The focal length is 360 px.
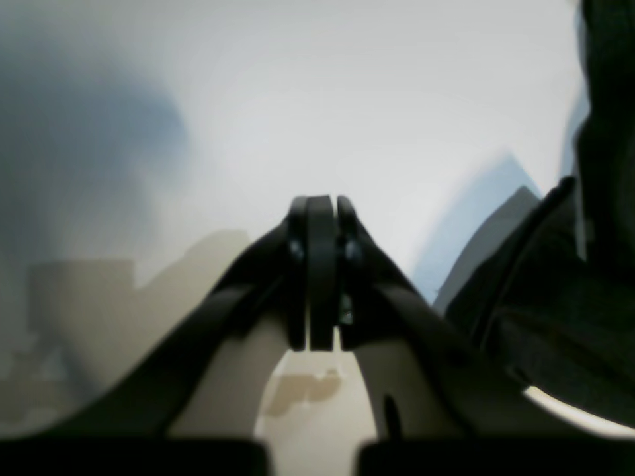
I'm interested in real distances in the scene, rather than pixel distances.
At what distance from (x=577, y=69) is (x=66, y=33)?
0.916 ft

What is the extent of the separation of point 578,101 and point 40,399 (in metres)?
0.323

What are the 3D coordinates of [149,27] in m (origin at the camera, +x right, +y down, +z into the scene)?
(-0.091, -0.114, 0.195)

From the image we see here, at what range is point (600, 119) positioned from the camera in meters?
0.201

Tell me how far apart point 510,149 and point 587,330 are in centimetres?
10.3

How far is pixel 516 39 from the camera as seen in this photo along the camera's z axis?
0.646ft

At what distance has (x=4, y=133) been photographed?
0.619 feet

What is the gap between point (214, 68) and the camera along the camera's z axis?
19.3 centimetres

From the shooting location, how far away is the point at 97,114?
190mm

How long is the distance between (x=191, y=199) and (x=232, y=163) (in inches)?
1.11

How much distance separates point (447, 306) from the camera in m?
0.186

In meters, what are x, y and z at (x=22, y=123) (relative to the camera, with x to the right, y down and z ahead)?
(-0.156, -0.061, 0.189)

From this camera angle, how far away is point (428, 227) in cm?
18.9

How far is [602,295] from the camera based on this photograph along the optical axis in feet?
0.628

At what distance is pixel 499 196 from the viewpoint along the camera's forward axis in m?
0.191

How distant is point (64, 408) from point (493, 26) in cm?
30.3

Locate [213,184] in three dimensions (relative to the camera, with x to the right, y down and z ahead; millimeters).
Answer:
(-54, -28, 188)

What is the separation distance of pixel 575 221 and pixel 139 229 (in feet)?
0.773
